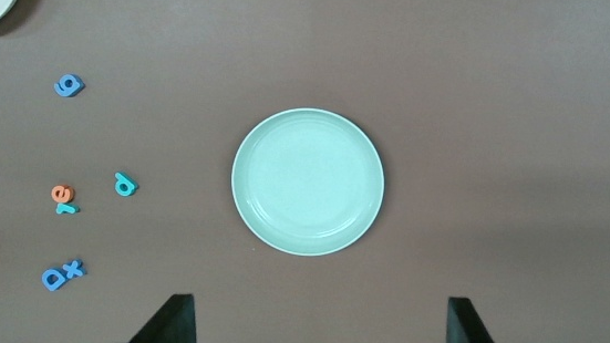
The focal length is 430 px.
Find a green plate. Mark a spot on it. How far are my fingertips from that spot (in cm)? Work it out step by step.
Where the fingertips would meet: pixel (325, 307), depth ≈ 16.4 cm
Green plate: pixel (308, 182), depth ≈ 57.9 cm
Ahead = object depth − fingertip depth = 57.9 − 16.4 = 41.5 cm
Right of the fingertips ≈ -5.0 cm
Down from the fingertips ≈ -1.8 cm
Distance = √(ahead² + right² + down²) = √(41.5² + (-5.0)² + (-1.8)²) = 41.8 cm
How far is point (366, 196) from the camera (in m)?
0.573
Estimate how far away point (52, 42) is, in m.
0.563
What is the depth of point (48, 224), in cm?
60.8
